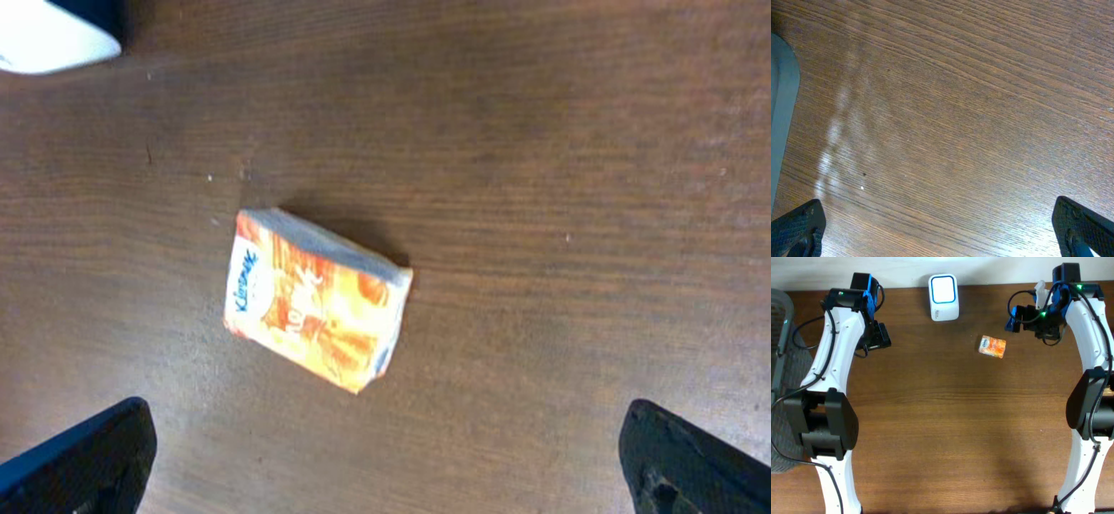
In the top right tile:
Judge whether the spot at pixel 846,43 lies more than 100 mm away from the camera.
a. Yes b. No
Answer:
a.
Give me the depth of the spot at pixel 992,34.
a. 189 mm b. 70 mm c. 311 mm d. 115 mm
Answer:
a.
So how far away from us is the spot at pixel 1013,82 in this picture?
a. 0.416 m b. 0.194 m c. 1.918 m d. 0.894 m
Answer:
b.
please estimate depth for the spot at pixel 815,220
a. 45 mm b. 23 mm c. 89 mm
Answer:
c.
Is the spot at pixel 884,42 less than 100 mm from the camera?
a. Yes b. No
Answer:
b.
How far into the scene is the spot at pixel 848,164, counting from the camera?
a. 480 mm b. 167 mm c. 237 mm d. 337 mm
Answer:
c.
